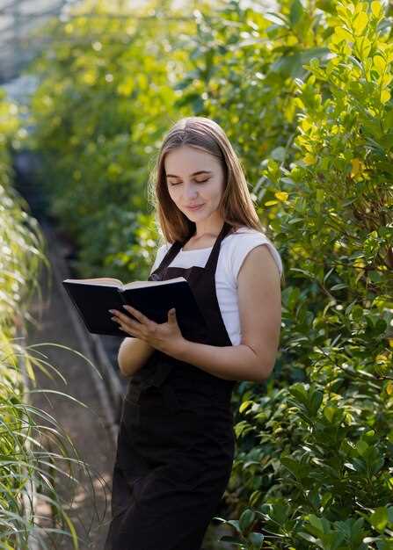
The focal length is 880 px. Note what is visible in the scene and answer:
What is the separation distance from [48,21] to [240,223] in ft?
34.6

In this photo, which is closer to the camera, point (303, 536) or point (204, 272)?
point (303, 536)

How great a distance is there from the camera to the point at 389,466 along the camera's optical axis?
98.2 inches

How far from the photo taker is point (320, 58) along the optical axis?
331 centimetres

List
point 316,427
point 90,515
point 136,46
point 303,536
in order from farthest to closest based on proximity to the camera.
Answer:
point 136,46 → point 90,515 → point 316,427 → point 303,536

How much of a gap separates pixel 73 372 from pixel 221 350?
178 inches

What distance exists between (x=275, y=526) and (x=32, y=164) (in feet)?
50.3

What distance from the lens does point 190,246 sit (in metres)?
2.42

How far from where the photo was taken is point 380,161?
230 cm

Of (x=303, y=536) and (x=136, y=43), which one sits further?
(x=136, y=43)

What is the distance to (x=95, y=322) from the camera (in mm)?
2256

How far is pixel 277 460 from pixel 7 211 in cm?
277

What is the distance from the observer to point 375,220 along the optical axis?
2.54 metres

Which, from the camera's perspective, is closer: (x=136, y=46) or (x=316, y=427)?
(x=316, y=427)

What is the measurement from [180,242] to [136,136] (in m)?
4.52

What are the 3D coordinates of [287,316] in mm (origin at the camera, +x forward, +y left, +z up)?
(2648, -272, -125)

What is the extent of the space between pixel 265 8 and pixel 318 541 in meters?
2.88

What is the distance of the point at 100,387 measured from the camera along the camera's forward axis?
596 cm

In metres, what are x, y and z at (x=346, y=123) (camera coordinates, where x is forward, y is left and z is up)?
(2.34, -0.40, 0.40)

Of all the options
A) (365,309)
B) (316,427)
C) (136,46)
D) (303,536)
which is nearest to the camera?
(303,536)

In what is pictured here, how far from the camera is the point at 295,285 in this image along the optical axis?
12.4 ft

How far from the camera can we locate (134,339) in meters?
2.35

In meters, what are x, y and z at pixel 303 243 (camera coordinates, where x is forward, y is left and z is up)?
(2.56, -0.31, 0.09)
